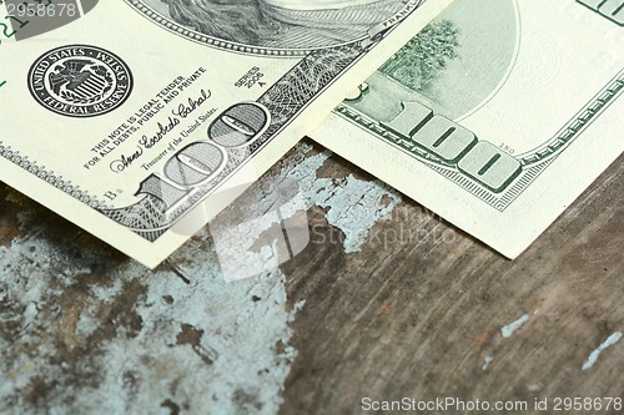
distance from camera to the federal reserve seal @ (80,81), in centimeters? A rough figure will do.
approx. 24 centimeters
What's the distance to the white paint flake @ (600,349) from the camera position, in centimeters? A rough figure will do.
approx. 22 centimeters
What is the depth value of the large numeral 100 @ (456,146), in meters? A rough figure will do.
approx. 0.24 meters
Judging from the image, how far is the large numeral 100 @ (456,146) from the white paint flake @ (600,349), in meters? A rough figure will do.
approx. 0.04 meters
